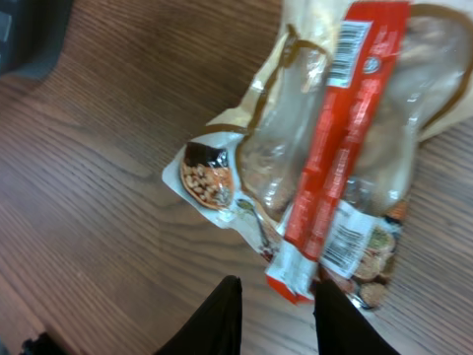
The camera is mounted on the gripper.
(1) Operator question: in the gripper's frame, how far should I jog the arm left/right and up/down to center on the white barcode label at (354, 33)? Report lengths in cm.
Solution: Move 3.4 cm right and 7.0 cm up.
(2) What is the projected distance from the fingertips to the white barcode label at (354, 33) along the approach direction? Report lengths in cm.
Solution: 9.6 cm along the approach axis.
